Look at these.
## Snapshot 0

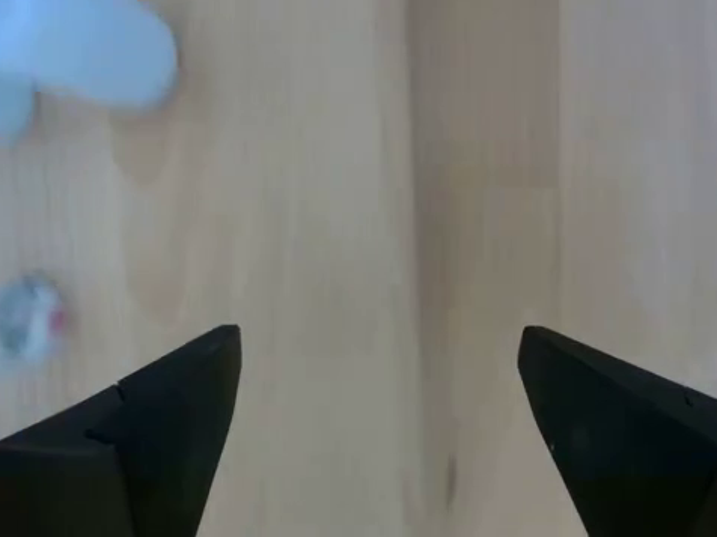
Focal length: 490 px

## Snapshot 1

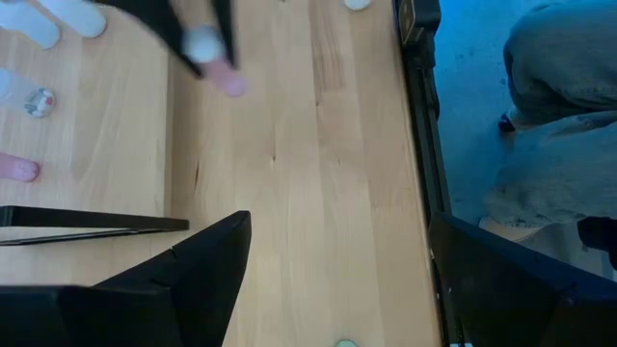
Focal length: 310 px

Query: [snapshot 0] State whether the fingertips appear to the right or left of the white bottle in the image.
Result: Right.
